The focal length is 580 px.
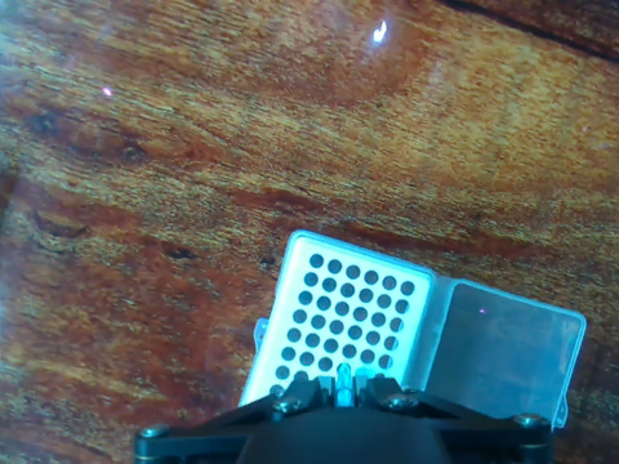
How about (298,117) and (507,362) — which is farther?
(298,117)

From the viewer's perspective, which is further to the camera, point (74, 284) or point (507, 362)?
point (74, 284)

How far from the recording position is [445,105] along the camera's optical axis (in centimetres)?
37.4

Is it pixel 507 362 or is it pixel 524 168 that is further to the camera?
pixel 524 168

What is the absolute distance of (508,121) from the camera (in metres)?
0.373

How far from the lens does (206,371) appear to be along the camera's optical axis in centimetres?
37.7

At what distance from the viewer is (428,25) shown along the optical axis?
0.375m

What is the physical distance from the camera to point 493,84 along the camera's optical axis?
14.72 inches

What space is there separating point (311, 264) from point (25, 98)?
0.705ft

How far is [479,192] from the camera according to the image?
0.373 m

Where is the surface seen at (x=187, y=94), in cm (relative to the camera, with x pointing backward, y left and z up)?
(-37.9, 7.7, 8.8)

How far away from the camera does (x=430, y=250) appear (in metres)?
0.374

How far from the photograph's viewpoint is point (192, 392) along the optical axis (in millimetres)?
377

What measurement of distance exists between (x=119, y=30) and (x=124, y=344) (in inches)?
7.83

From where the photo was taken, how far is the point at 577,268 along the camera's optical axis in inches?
14.63

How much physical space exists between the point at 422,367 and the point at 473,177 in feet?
0.426

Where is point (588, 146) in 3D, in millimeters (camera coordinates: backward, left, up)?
(-372, -184, 56)

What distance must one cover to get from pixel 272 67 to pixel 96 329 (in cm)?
20.0

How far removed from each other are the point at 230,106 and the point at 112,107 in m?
0.073

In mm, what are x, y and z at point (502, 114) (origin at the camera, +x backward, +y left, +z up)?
(-373, -126, 77)

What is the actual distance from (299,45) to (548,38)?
164 millimetres
